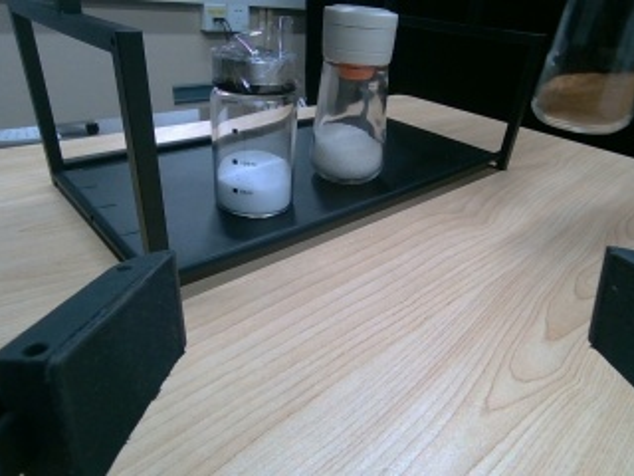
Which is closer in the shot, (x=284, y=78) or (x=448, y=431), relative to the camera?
(x=448, y=431)

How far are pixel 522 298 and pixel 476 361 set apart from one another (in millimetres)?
84

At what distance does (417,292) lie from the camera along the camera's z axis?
0.31m

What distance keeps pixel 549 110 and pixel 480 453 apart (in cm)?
27.2

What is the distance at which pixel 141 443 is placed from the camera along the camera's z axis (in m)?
0.20

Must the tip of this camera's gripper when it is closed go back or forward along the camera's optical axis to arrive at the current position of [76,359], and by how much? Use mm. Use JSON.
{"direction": "back", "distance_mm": 47}

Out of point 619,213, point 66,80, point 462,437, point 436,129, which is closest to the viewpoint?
point 462,437

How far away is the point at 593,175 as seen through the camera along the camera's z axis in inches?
21.51

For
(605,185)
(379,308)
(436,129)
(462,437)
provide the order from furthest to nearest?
(436,129) → (605,185) → (379,308) → (462,437)

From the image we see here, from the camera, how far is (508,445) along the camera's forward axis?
208mm

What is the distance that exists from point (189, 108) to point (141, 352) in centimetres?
189.1

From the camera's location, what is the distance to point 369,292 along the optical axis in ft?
1.02

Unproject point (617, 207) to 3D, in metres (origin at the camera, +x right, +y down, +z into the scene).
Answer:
(0.335, -0.034, 0.460)

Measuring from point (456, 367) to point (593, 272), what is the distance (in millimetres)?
182

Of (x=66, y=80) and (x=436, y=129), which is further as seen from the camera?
(x=66, y=80)

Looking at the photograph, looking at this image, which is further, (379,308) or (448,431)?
(379,308)

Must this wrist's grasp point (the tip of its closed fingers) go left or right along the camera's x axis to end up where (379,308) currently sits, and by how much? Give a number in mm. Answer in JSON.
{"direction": "right", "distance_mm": 28}

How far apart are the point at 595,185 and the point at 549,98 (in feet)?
0.80

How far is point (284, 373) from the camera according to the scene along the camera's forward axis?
0.798 ft

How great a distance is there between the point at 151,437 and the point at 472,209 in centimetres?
35.4

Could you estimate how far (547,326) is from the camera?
285 millimetres

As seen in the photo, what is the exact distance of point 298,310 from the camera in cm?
29.1

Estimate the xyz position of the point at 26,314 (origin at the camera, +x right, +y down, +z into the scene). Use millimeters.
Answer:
(-180, 47, 275)

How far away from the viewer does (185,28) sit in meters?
1.67

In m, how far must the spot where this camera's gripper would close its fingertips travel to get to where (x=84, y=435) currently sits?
0.07

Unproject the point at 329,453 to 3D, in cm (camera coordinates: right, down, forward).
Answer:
(0.6, 10.1, 20.2)

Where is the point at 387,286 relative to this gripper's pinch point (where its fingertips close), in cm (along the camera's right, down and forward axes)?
(3.7, 2.8, 20.5)
